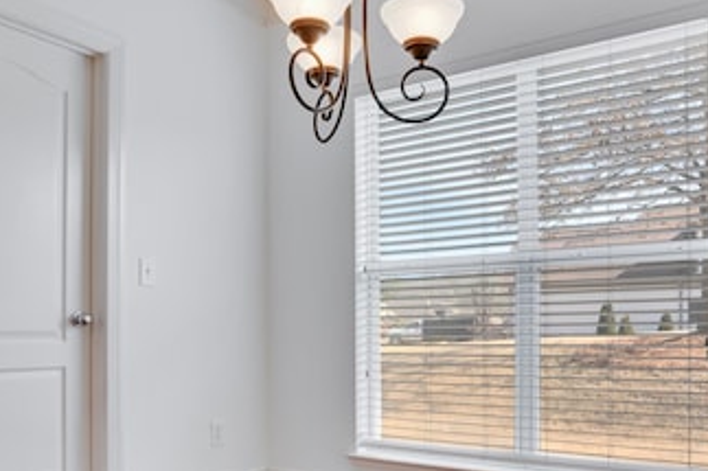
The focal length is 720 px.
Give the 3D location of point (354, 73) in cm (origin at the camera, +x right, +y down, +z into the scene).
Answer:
(0, -74, 347)

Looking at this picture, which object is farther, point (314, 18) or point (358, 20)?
point (358, 20)

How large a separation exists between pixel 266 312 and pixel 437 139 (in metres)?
1.23

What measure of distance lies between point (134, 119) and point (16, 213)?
2.14ft

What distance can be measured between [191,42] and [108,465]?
1913mm

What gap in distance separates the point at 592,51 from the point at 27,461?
2.66 meters

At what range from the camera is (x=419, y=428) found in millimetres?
3154

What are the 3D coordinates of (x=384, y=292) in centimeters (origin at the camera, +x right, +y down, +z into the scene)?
(14, 27, 335)

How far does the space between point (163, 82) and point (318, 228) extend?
3.16 feet

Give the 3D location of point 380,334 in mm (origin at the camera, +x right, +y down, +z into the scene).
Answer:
(122, 466, 3338)

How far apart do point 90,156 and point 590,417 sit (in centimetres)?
225

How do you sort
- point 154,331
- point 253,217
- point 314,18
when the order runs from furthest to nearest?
point 253,217
point 154,331
point 314,18

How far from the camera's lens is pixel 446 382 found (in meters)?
3.11

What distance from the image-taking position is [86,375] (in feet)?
9.47

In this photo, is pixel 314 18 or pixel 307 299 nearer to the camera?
pixel 314 18

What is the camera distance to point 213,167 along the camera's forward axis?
346 cm

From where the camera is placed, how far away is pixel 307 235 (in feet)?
11.7

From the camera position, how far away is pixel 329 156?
3543 millimetres

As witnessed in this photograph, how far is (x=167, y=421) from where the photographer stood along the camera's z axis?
310 centimetres

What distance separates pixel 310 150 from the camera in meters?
3.62

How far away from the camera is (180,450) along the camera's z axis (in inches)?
124

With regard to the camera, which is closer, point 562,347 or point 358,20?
point 562,347

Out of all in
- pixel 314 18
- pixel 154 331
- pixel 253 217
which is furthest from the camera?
pixel 253 217
